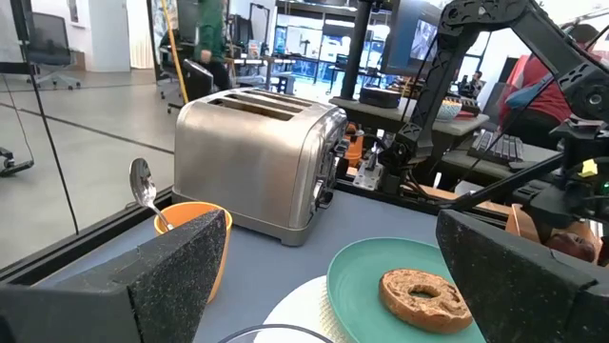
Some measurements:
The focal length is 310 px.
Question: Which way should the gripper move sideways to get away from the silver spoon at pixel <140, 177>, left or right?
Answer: right

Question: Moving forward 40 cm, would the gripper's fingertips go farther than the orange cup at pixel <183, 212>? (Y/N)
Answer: Y

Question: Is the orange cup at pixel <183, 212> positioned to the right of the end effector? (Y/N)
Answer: N

